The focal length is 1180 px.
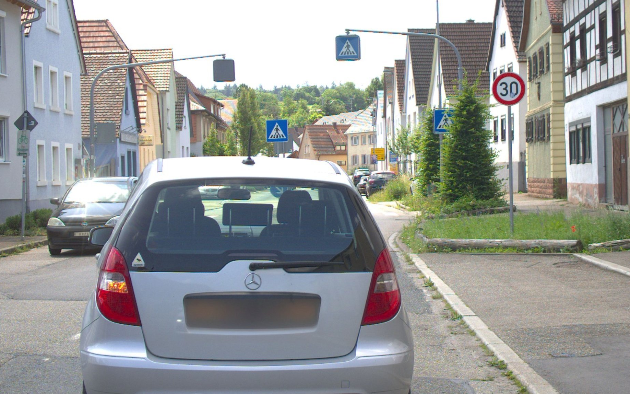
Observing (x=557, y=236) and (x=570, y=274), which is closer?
(x=570, y=274)

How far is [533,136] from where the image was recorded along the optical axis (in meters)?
55.1

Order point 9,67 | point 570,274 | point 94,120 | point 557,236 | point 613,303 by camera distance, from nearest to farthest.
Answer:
point 613,303 → point 570,274 → point 557,236 → point 9,67 → point 94,120

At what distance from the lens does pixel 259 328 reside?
583 centimetres

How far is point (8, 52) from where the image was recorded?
111 ft

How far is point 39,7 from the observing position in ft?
115

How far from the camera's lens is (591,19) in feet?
119

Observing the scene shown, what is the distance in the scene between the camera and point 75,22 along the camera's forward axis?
136ft

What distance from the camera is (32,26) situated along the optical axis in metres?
35.4

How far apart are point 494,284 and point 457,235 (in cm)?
683

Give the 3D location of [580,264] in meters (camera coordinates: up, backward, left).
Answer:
(-1.01, -17.78, -4.02)

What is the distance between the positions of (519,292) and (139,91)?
136ft

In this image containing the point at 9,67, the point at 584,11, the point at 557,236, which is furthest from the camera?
the point at 584,11

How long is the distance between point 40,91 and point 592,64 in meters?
17.1

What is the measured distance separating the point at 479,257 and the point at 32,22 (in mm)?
20553

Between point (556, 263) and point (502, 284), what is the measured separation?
9.32 feet

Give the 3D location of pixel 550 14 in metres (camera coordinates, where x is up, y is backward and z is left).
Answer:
(7.30, -47.38, -9.49)

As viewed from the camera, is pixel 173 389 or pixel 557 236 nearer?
pixel 173 389

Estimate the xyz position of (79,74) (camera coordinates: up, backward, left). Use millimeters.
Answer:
(4348, -41954, 8419)

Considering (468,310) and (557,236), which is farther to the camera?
(557,236)

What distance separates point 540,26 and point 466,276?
35.7 m

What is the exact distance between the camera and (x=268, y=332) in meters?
5.83

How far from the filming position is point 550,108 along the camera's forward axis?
4668cm
